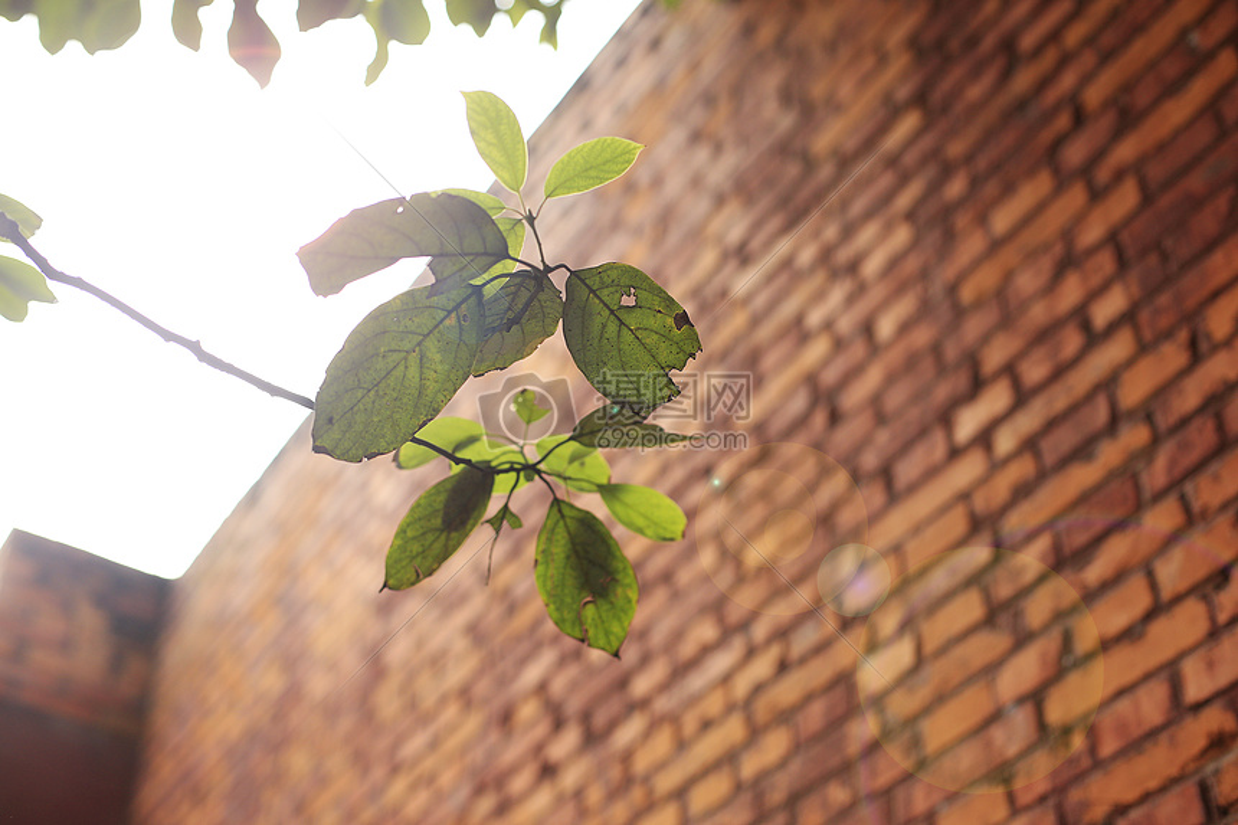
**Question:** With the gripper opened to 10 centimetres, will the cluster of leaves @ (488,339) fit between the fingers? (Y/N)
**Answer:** N

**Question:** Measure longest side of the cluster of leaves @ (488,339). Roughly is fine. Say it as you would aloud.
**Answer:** Twenty-nine centimetres

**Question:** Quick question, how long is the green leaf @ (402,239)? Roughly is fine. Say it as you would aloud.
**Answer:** Ten centimetres

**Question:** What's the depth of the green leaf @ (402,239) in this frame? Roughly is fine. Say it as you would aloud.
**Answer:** Seventy centimetres

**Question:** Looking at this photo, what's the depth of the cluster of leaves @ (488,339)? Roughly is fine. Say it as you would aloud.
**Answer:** Seventy-one centimetres

